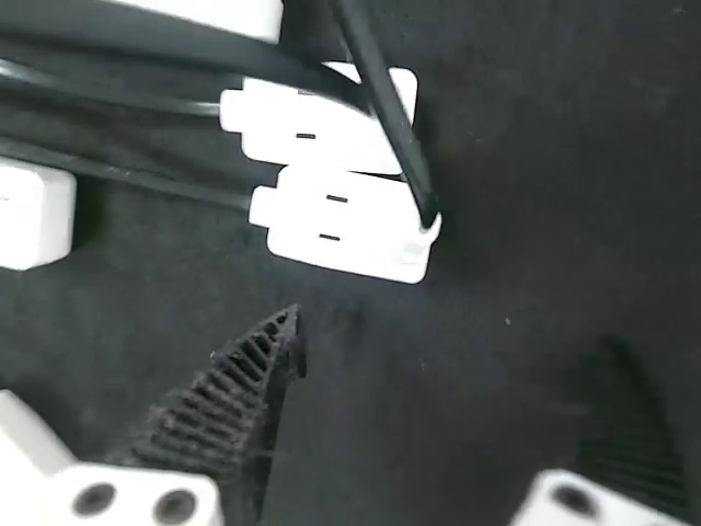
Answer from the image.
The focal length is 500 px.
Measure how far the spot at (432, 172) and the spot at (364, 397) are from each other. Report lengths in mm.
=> 86 mm
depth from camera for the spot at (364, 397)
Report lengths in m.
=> 0.186 m
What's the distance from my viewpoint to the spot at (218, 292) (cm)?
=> 17.4 cm
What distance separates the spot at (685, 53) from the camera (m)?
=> 0.159 m
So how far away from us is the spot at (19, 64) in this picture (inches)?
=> 6.1 in
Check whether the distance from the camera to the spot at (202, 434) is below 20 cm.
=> yes
